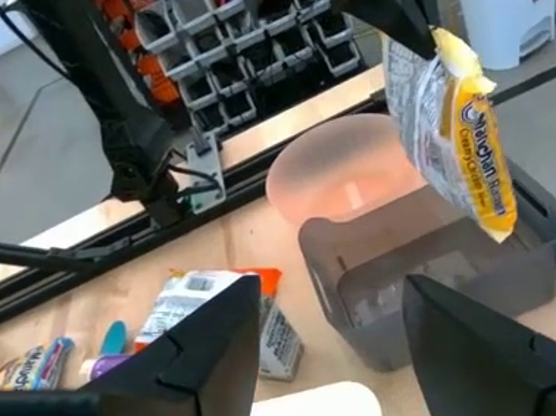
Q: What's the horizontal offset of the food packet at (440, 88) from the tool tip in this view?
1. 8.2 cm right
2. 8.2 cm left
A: 1
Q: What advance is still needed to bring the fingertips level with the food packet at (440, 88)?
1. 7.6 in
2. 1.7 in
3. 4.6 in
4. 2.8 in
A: 1
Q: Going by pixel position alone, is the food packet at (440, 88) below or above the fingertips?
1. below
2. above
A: 2
